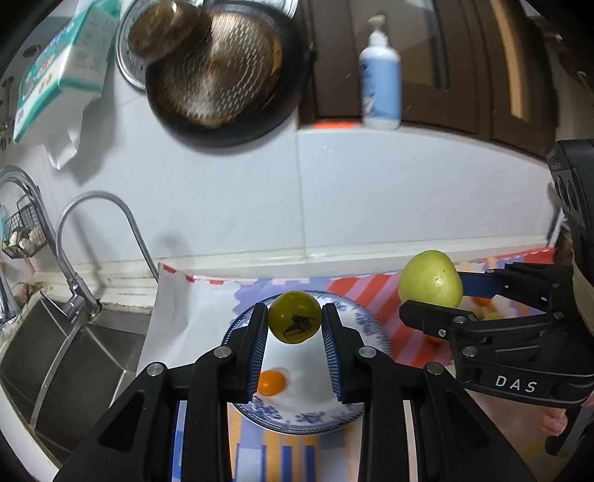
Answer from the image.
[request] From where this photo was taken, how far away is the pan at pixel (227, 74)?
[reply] ~0.191 metres
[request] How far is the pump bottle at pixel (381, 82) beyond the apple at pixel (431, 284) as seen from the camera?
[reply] ~0.112 metres
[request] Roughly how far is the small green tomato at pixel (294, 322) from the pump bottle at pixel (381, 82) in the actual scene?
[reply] ~0.319 metres
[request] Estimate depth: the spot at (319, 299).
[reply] ~0.339 metres
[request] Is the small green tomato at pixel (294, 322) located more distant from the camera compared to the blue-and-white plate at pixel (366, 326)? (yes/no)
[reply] no
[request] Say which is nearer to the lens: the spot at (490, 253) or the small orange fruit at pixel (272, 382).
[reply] the small orange fruit at pixel (272, 382)
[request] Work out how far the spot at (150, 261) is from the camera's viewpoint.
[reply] ~0.276 metres
